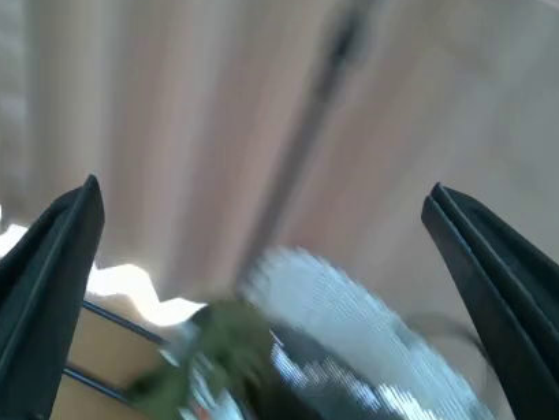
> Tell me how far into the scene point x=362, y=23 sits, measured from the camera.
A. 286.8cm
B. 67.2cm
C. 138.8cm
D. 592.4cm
B. 67.2cm
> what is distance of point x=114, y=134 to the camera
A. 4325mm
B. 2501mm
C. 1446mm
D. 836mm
D. 836mm
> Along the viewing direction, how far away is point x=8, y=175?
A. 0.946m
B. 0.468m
A. 0.946m
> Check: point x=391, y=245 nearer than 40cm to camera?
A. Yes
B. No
B. No
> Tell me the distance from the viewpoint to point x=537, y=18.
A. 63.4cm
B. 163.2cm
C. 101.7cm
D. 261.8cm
A. 63.4cm
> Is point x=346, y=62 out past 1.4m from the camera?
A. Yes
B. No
B. No
